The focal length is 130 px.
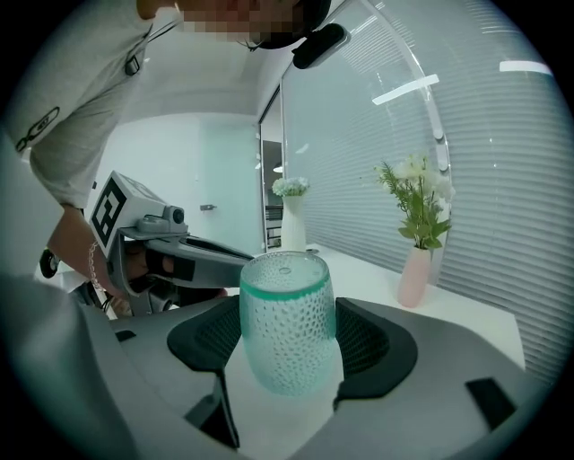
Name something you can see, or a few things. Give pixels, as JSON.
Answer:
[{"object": "cup", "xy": [288, 322]}]

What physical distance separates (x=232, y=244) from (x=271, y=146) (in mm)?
1655

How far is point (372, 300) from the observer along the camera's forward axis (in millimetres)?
248

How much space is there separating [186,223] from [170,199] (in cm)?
39.7

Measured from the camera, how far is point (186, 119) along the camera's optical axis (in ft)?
4.514

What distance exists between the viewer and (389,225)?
44.1 centimetres

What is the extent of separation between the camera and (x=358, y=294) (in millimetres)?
278

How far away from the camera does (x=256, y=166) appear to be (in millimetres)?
1887

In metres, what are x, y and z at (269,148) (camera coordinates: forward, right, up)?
(1.969, -0.310, 1.295)

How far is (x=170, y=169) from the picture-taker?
4.674 feet

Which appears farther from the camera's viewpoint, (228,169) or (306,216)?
(228,169)

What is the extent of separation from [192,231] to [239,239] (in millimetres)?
678

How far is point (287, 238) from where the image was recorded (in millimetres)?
470

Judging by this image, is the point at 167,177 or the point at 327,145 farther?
the point at 167,177

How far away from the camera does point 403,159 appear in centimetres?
35.3

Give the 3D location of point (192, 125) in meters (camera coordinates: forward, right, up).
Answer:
(1.430, -1.414, 1.525)

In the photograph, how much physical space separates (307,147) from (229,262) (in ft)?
3.090

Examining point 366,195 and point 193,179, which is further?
point 193,179
